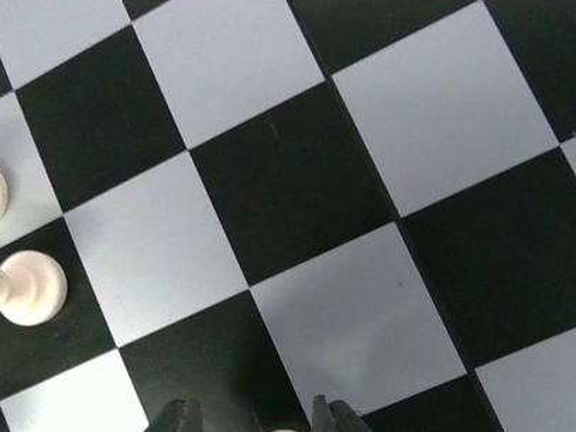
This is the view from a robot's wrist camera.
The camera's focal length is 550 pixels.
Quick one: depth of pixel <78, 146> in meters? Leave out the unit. 0.119
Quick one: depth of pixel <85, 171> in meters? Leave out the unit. 0.118
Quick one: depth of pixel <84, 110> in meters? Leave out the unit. 0.119
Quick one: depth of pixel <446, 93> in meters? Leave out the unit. 0.109
